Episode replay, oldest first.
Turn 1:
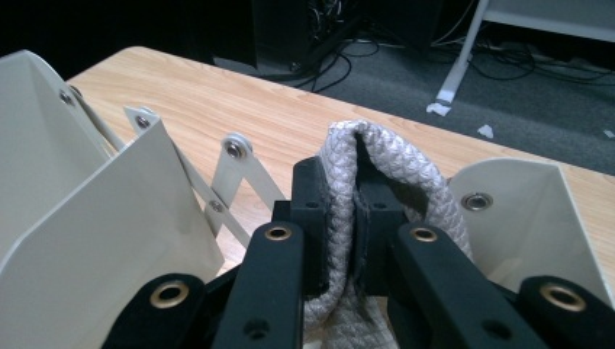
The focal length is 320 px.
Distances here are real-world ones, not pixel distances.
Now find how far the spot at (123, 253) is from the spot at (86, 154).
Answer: 0.084 m.
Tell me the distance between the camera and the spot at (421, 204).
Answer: 0.095 m.
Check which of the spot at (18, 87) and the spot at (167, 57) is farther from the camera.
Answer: The spot at (167, 57).
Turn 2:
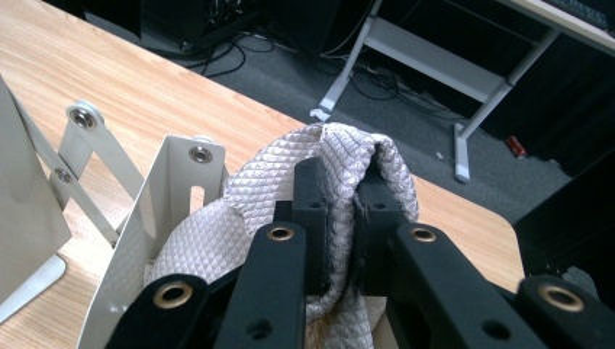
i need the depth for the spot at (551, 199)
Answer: 1.040 m.
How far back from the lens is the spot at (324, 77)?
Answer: 1.712 m.
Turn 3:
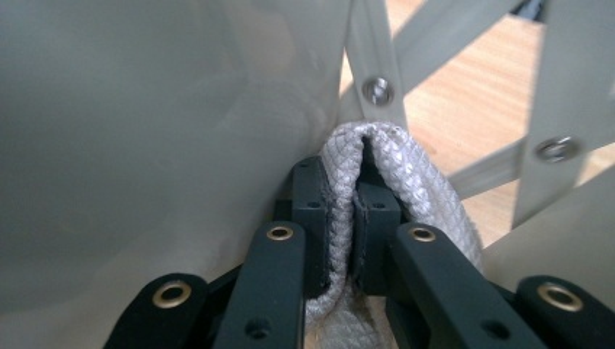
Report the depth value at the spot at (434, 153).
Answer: 0.198 m.
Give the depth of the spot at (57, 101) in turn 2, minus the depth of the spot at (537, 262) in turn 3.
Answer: 0.203 m.
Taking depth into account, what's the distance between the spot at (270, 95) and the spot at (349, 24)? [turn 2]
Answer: 0.612 m.
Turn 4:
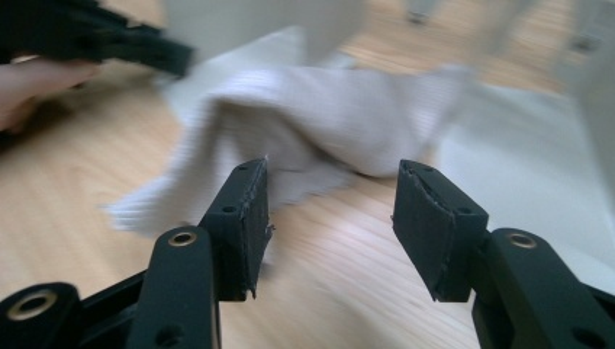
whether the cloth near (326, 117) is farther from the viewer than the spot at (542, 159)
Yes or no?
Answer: No.
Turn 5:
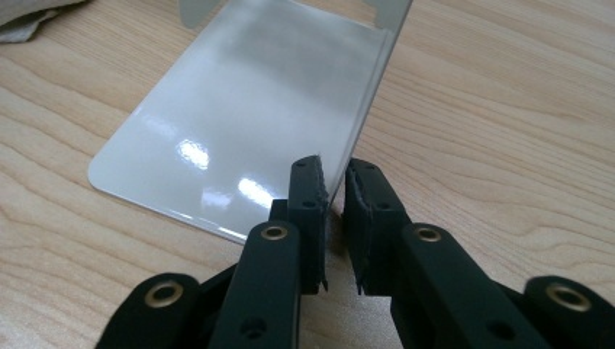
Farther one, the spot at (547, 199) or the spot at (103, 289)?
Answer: The spot at (547, 199).
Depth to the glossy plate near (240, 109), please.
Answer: 0.135 m.
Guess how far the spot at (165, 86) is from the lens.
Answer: 0.137 m.
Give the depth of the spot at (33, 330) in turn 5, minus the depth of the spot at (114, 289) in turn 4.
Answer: 0.022 m.
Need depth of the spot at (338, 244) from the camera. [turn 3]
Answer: 0.088 m.
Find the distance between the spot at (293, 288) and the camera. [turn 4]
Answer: 0.145 m.
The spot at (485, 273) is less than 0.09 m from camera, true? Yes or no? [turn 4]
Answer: Yes.
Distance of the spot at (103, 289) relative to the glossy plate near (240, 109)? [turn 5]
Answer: 0.081 m.
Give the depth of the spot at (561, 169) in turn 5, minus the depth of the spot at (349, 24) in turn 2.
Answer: -1.536 m.
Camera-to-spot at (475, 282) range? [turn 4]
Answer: 0.074 m.
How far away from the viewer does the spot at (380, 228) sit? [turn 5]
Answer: 0.074 m.
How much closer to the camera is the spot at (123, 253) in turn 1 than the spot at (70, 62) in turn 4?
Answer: 0.052 m.
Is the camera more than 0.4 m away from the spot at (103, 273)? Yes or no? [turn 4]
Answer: No.
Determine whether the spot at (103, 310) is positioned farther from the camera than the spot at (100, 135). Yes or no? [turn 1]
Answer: No.
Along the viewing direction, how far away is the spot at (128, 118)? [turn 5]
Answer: 0.127 m.
